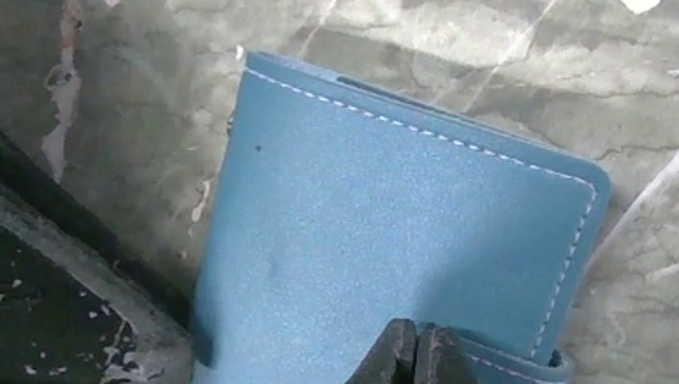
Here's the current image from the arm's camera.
- If I drew a straight line from point (644, 296) to point (37, 222), how long would it be? (in inches) No need to be exact.
- Roughly 5 in.
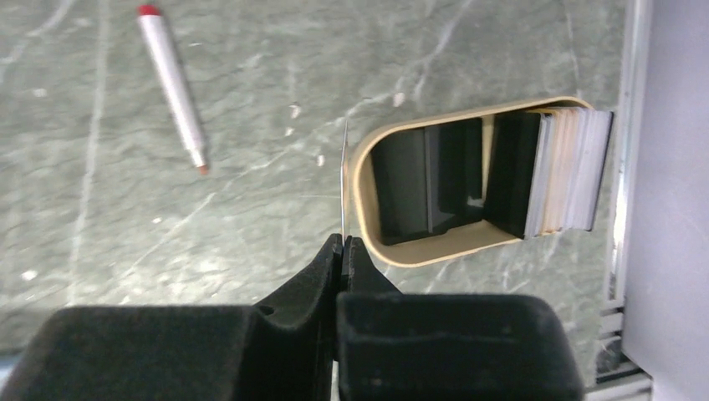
- If I drew a straight line from point (683, 88) to point (634, 321), how long would it be? (in inches) No need to be exact.
- Roughly 10 in.
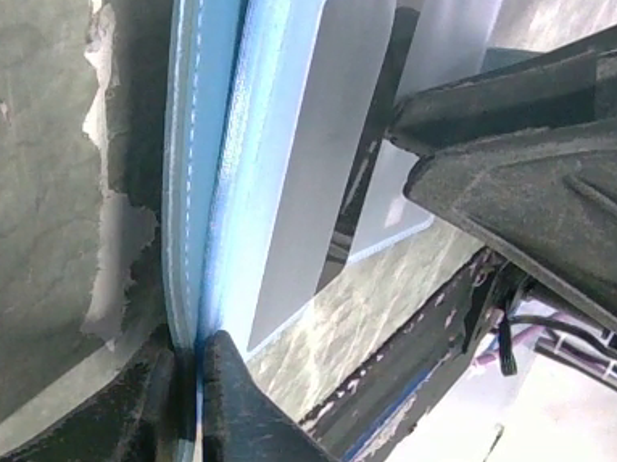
- If I drew a straight line from point (350, 174) to point (149, 366), how long would it be? (in inches) No need to be exact.
- Roughly 3 in.
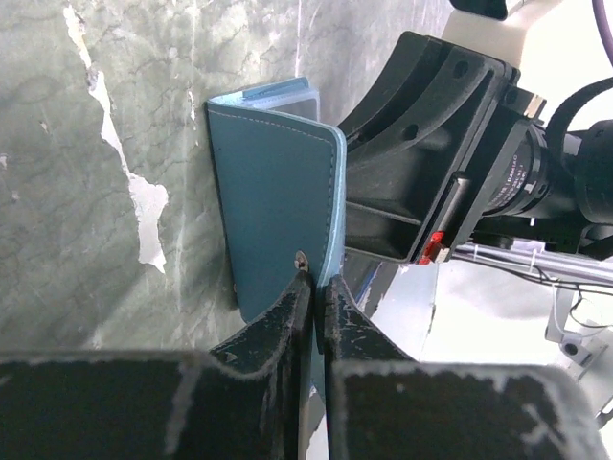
- If I drew a straight line from point (438, 128) to point (261, 63), how long would it be? (in inches) No need to be exact.
- Roughly 3 in.
